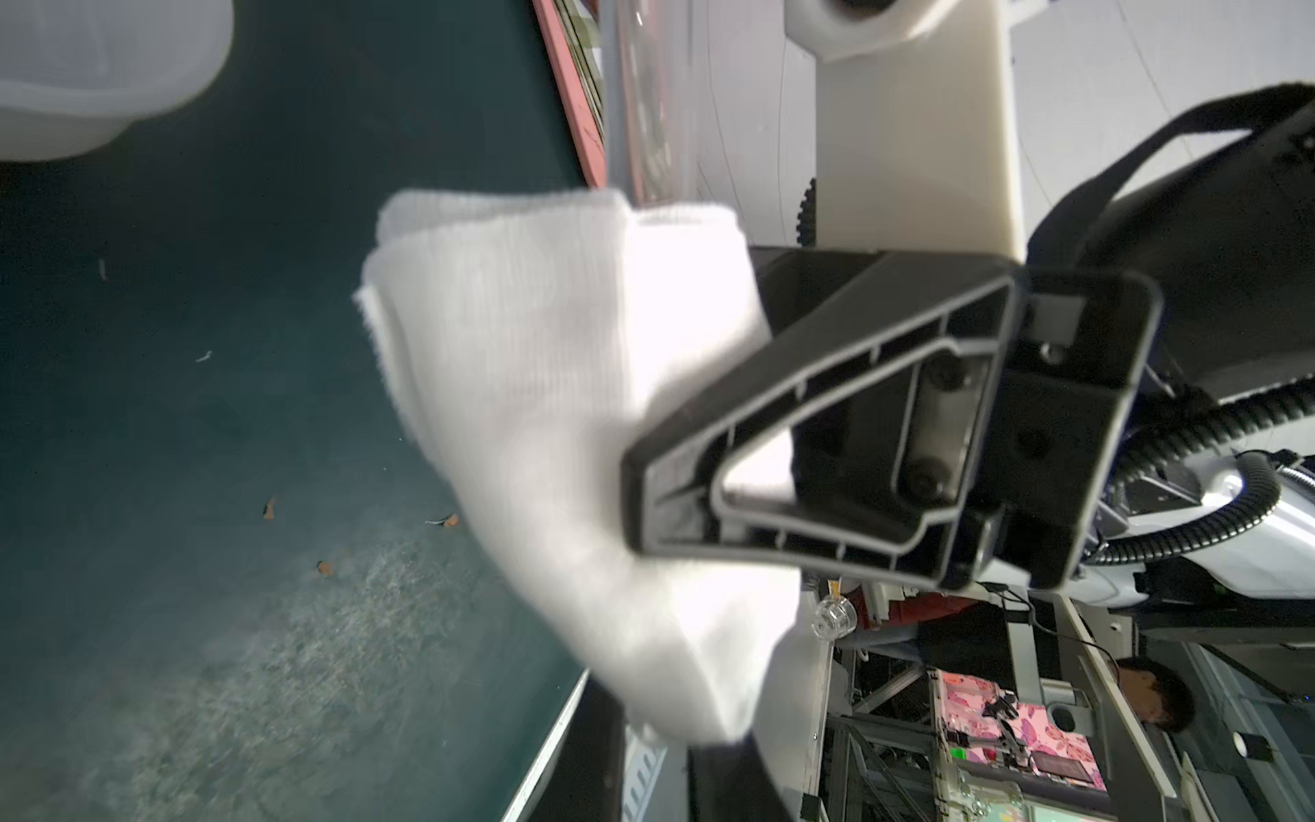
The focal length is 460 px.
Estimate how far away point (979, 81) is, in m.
0.087
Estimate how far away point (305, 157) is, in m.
0.208
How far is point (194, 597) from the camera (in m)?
0.162
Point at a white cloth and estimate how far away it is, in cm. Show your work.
Position in the image: (555, 315)
Edges: (547, 195), (608, 687)
Apparent size = √((608 − 547)² + (687 − 195)²) = 496 px
Real size ≈ 6.1 cm
Distance = focal length × real size / apparent size = 460 × 6.1 / 496 = 5.7 cm
